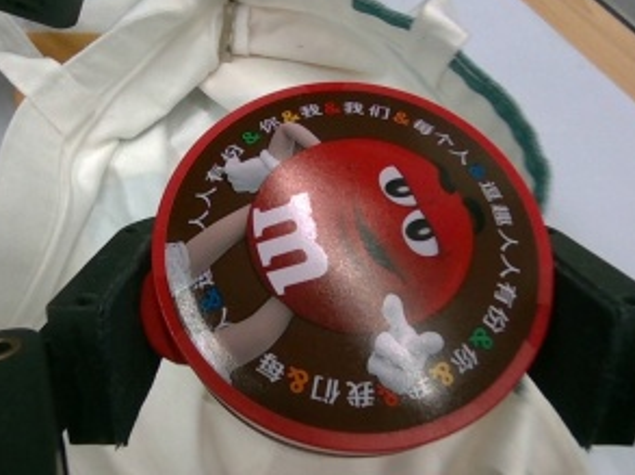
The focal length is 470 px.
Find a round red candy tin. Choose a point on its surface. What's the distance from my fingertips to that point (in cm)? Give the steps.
Where the fingertips would meet: pixel (330, 250), depth ≈ 11.2 cm
Round red candy tin: pixel (350, 267), depth ≈ 7.6 cm
Ahead = object depth - fingertip depth = 7.6 - 11.2 = -3.6 cm
Right of the fingertips ≈ 0.0 cm
Down from the fingertips ≈ 0.0 cm
Total distance = √(ahead² + right² + down²) = √((-3.6)² + 0.0² + 0.0²) = 3.6 cm
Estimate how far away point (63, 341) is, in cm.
6.6
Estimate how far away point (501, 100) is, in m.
0.196
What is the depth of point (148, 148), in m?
0.274
